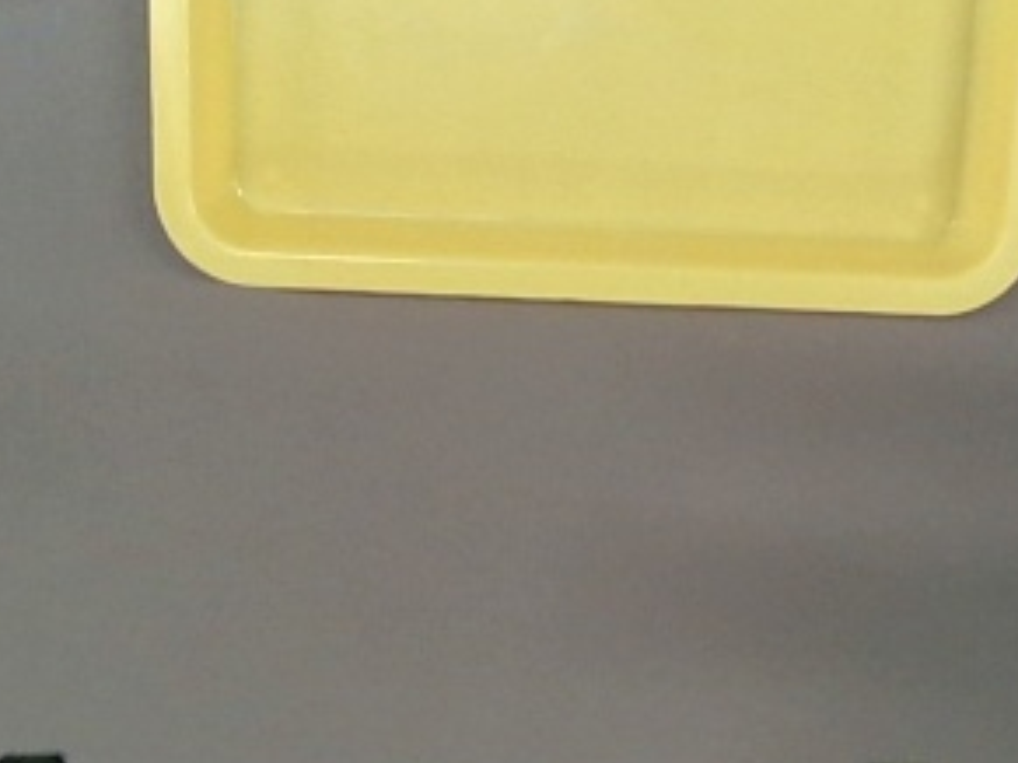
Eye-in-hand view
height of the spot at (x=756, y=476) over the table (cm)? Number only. 0.0
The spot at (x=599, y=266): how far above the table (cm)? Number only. 2.0
